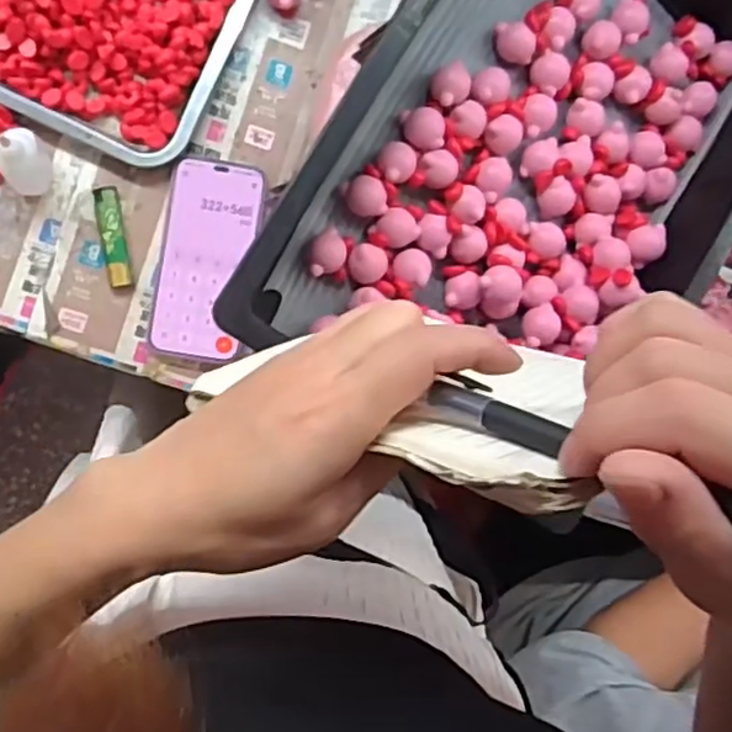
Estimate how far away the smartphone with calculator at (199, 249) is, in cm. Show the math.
Endpoints: (222, 162), (186, 360)
Actual size ≈ 16.2 cm
Apparent size = √((222 - 186)² + (360 - 162)²) = 201 px
Focal length ≈ 760 px
Depth = focal length · actual size / apparent size = 760 · 16.2 / 201 = 61.3 cm
